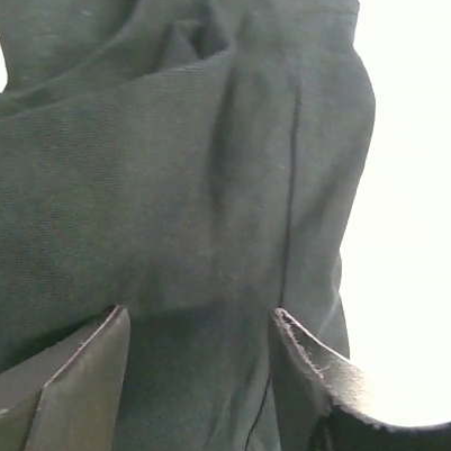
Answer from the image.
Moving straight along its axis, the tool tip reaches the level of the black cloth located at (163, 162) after 2.9 centimeters.
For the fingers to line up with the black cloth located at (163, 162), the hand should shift 0.9 centimeters to the left.
